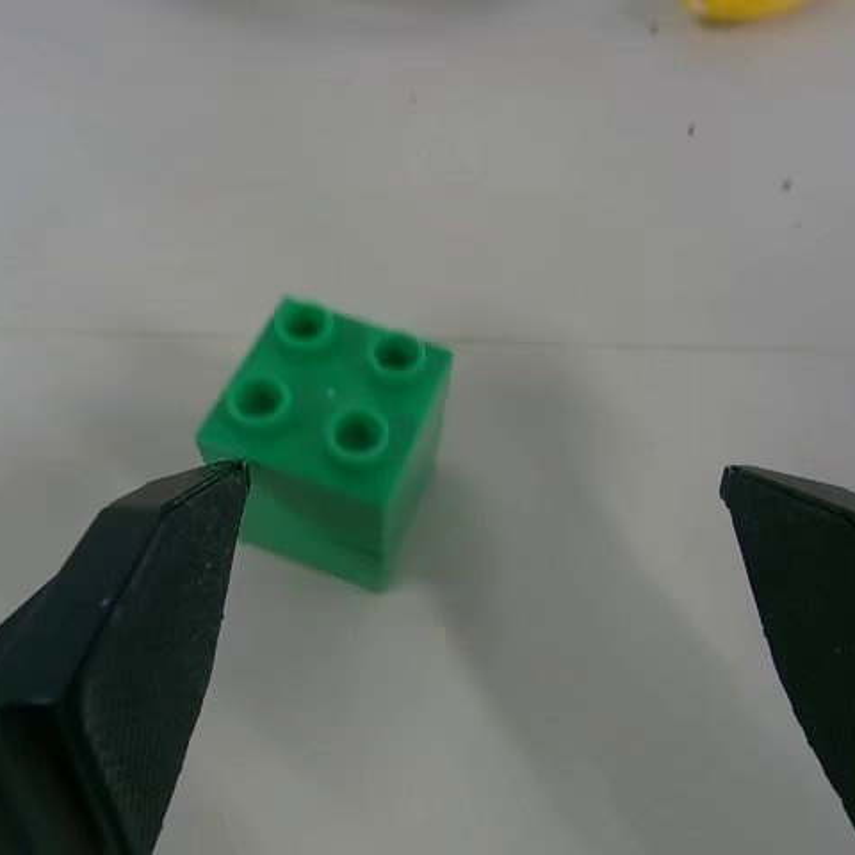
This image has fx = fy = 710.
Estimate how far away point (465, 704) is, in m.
0.13
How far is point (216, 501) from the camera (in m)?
0.09
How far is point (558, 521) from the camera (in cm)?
15.2
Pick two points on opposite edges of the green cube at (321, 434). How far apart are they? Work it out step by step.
True span ≈ 4.9 cm
Opposite edges: (277, 551), (364, 323)
Apparent span = √((364 − 277)² + (551 − 323)²) = 244 px
